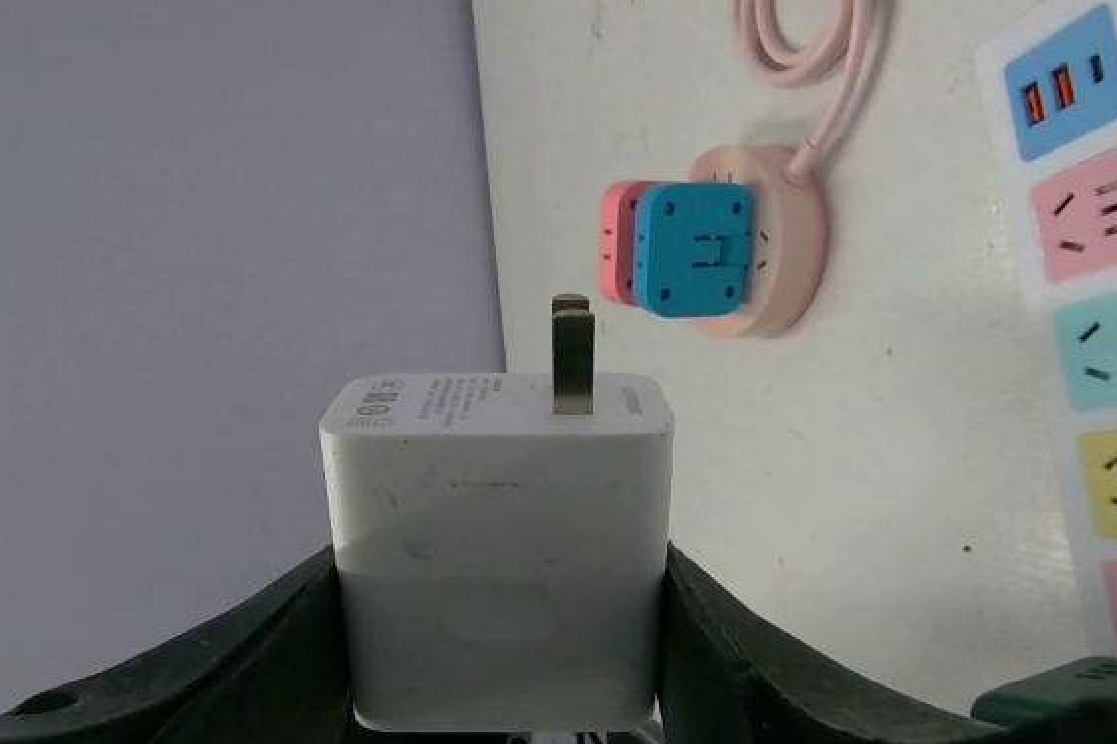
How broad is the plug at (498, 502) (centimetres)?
5.2 centimetres
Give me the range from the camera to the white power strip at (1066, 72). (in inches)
9.4 inches
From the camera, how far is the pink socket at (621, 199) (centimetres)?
39.8 centimetres
